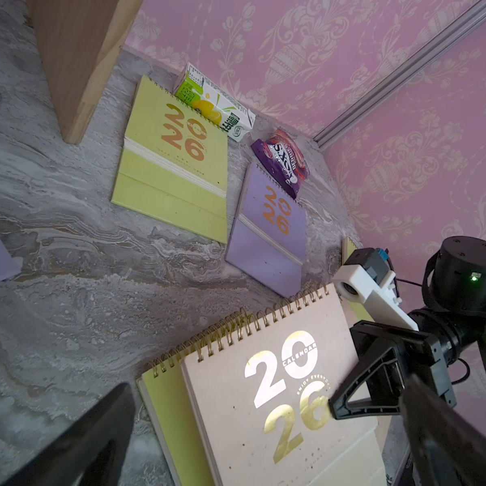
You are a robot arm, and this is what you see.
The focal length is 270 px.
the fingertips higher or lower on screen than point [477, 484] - Higher.
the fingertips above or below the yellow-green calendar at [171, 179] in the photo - Below.
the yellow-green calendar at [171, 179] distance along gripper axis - 0.289 m.
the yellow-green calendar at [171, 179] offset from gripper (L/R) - 0.128 m left.
